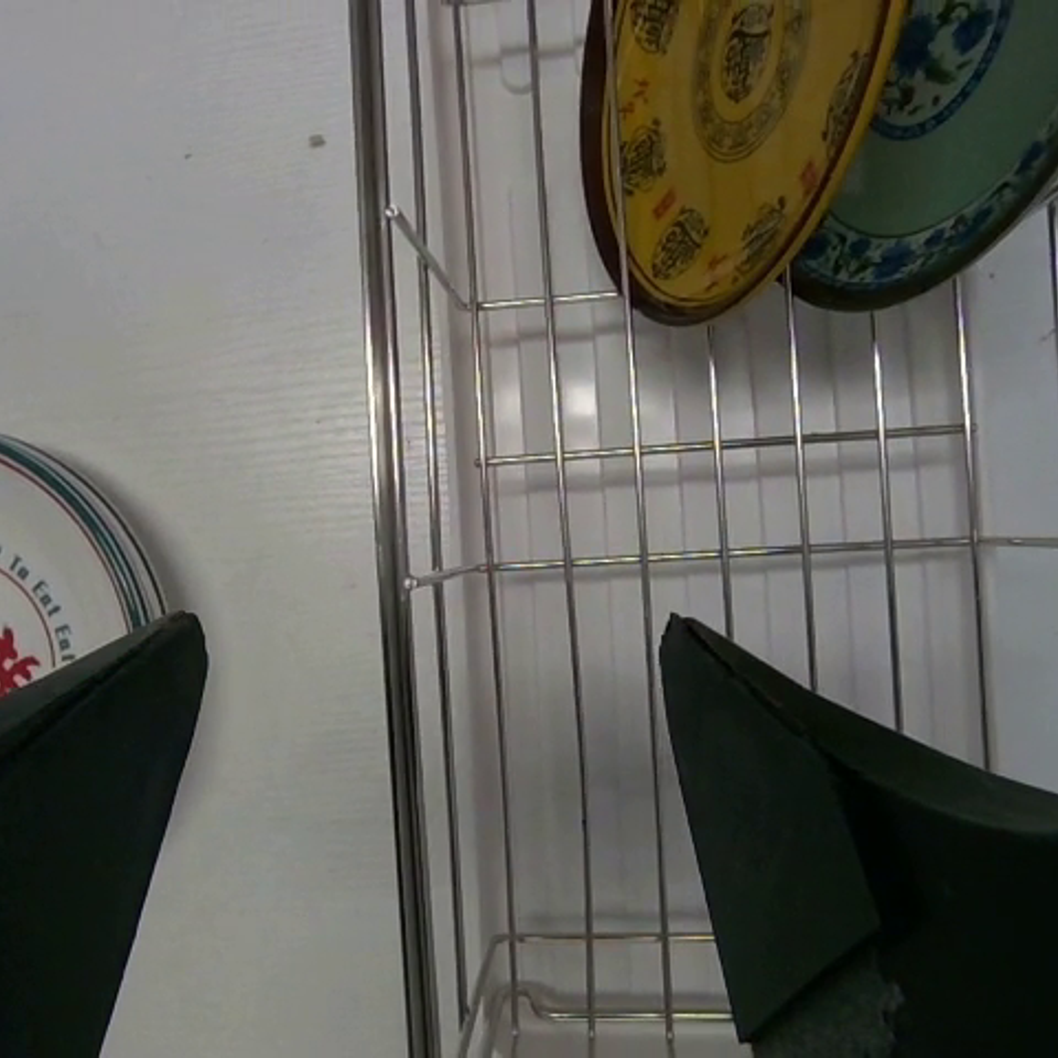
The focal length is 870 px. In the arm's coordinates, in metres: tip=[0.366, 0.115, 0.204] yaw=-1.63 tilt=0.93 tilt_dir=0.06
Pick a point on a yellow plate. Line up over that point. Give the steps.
Yellow plate: pixel (748, 98)
Where the gripper would land: (529, 599)
Error right in the picture ≈ 0.068 m
Error up in the picture ≈ 0.141 m
Picture right, in the arm's axes = (cos(yaw), sin(yaw)) = (cos(-1.63), sin(-1.63)) = (-0.059, -0.998)
Picture up, in the arm's axes = (-sin(yaw), cos(yaw)) = (0.998, -0.059)
Move = error right × picture right + error up × picture up = 0.068 × (-0.059, -0.998) + 0.141 × (0.998, -0.059) = (0.137, -0.076) m
New position = tip + move = (0.366, 0.115) + (0.137, -0.076) = (0.503, 0.039) m
Distance to move = √(0.137² + (-0.076)²) = 0.157 m
Lined up before the move (within 0.02 m)? 0.157 ≥ 0.02, so no
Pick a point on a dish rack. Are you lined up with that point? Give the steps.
Dish rack: pixel (911, 497)
Where the gripper would land: (529, 599)
Error right in the picture ≈ 0.137 m
Error up in the picture ≈ 0.038 m
Picture right, in the arm's axes = (cos(yaw), sin(yaw)) = (cos(-1.63), sin(-1.63)) = (-0.059, -0.998)
Picture up, in the arm's axes = (-sin(yaw), cos(yaw)) = (0.998, -0.059)
Move = error right × picture right + error up × picture up = 0.137 × (-0.059, -0.998) + 0.038 × (0.998, -0.059) = (0.030, -0.139) m
New position = tip + move = (0.366, 0.115) + (0.030, -0.139) = (0.396, -0.024) m
Distance to move = √(0.030² + (-0.139)²) = 0.142 m
Lined up (within 0.02 m)? 0.142 ≥ 0.02, so no
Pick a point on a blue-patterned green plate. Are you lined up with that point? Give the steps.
Blue-patterned green plate: pixel (999, 87)
Where the gripper would land: (529, 599)
Error right in the picture ≈ 0.124 m
Error up in the picture ≈ 0.130 m
Picture right, in the arm's axes = (cos(yaw), sin(yaw)) = (cos(-1.63), sin(-1.63)) = (-0.059, -0.998)
Picture up, in the arm's axes = (-sin(yaw), cos(yaw)) = (0.998, -0.059)
Move = error right × picture right + error up × picture up = 0.124 × (-0.059, -0.998) + 0.130 × (0.998, -0.059) = (0.122, -0.131) m
New position = tip + move = (0.366, 0.115) + (0.122, -0.131) = (0.488, -0.016) m
Distance to move = √(0.122² + (-0.131)²) = 0.179 m
Lined up (within 0.02 m)? 0.179 ≥ 0.02, so no
